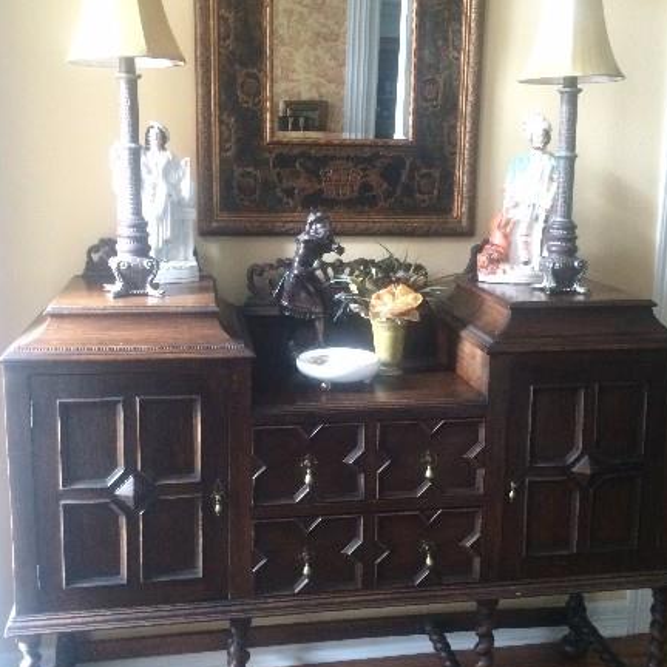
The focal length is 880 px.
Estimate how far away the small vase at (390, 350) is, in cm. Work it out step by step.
Edges: (387, 318), (393, 375)
Physical size: about 13.1 cm
Apparent size = sqrt((393 - 387)^2 + (375 - 318)^2) = 57 px
Distance from the camera = focal length * physical size / apparent size = 880 * 13.1 / 57 = 202.2 cm
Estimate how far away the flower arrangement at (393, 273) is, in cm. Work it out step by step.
Edges: (341, 306), (440, 286)
Physical size: about 24.0 cm
Apparent size = sqrt((440 - 341)^2 + (306 - 286)^2) = 101 px
Distance from the camera = focal length * physical size / apparent size = 880 * 24.0 / 101 = 209.1 cm
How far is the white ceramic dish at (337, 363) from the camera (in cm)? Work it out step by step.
Edges: (295, 365), (378, 365)
Physical size: about 17.8 cm
Apparent size = 378 - 295 = 83 px
Distance from the camera = focal length * physical size / apparent size = 880 * 17.8 / 83 = 188.7 cm
